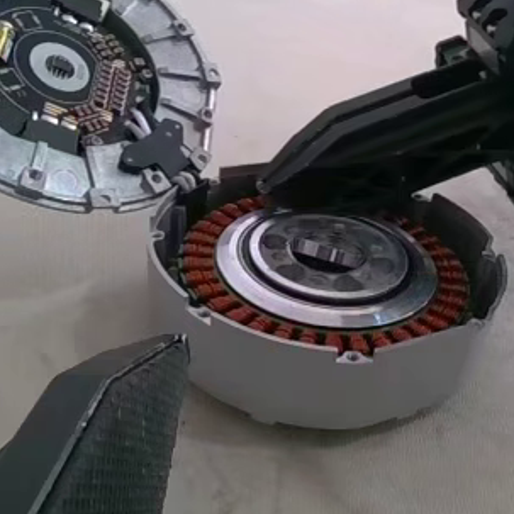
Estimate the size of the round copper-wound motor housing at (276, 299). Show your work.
Physical size ≈ 8.3 cm
Edges: (151, 285), (486, 325)
Size in pixels = √((486 − 151)² + (325 − 285)²) = 337 px
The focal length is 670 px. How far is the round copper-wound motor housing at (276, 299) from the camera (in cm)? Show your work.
Depth = focal length × physical size ÷ size in pixels = 670 × 8.3 ÷ 337 = 16.5 cm
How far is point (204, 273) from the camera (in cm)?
16.4
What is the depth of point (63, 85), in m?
0.167
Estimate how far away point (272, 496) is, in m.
0.143
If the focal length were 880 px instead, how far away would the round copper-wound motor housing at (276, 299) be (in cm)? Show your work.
Depth = focal length × physical size ÷ size in pixels = 880 × 8.3 ÷ 337 = 21.7 cm
